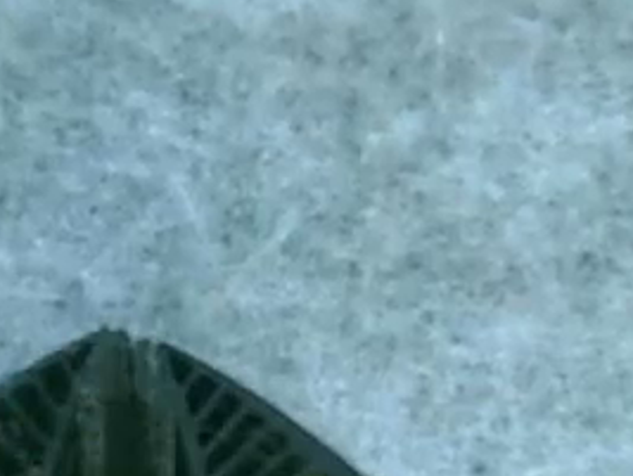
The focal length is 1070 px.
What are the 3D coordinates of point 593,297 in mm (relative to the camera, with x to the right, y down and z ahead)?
(32, 7, 128)

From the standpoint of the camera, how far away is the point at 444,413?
128mm

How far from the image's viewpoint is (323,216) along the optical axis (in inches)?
4.75

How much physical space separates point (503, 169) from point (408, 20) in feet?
0.066

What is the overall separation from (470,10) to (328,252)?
31 millimetres

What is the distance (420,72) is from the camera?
0.393ft

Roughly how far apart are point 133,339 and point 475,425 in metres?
0.041

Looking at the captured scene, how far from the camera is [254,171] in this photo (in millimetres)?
118

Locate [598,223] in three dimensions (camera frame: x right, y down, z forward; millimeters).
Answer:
(32, -2, 127)

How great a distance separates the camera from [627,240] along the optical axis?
12.8cm

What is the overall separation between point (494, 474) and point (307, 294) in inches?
1.24

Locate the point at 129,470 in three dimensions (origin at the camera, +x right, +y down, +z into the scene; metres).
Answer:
(-0.020, 0.025, 0.114)

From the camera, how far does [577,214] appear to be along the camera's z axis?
0.126 m

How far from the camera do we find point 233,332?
121 mm

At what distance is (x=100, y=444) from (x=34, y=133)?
34mm

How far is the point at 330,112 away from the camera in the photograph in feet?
0.389

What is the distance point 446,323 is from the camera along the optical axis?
0.413 ft
